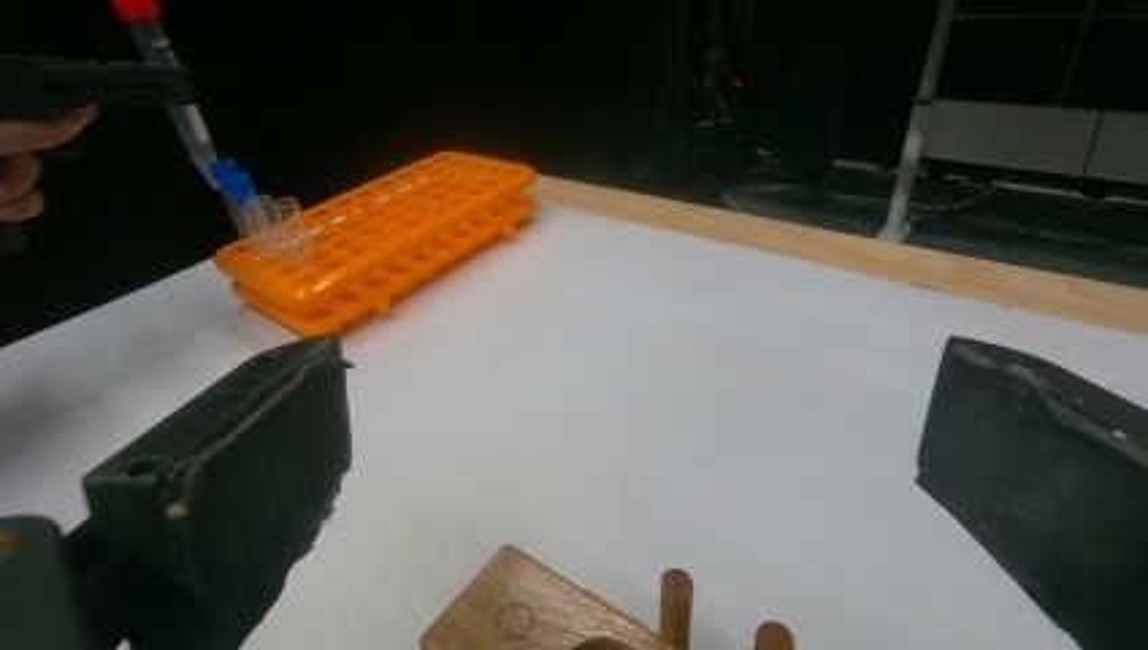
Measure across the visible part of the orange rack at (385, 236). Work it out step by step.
Physical size ≈ 24.5 cm
Opposite edges: (249, 304), (533, 178)
Apparent size = √((533 − 249)² + (304 − 178)²) = 311 px
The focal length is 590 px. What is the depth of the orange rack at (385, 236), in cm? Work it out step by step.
Depth = focal length × physical size ÷ apparent size = 590 × 24.5 ÷ 311 = 46.5 cm
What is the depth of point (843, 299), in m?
0.40
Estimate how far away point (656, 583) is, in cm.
24.5
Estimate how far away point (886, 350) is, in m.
0.35
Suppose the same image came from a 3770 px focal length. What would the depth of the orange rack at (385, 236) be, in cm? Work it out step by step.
Depth = focal length × physical size ÷ apparent size = 3770 × 24.5 ÷ 311 = 297.0 cm
